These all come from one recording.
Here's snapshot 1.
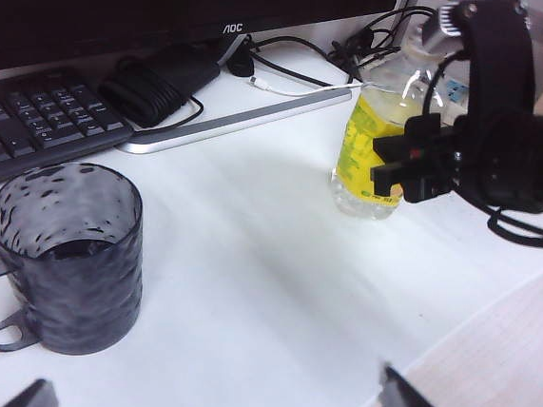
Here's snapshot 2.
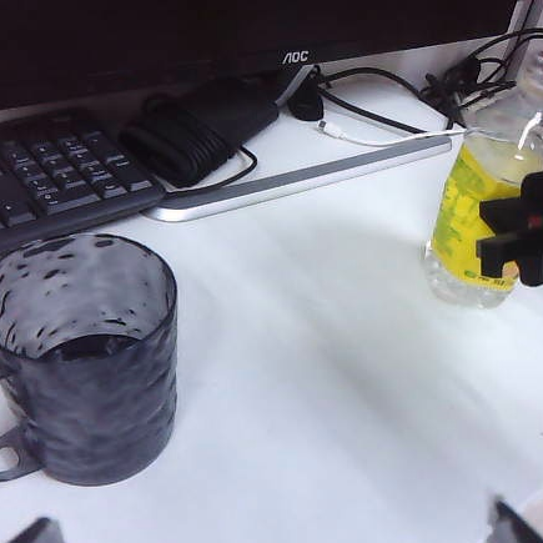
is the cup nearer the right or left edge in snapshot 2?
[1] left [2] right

[1]

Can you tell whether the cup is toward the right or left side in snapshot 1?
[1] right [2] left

[2]

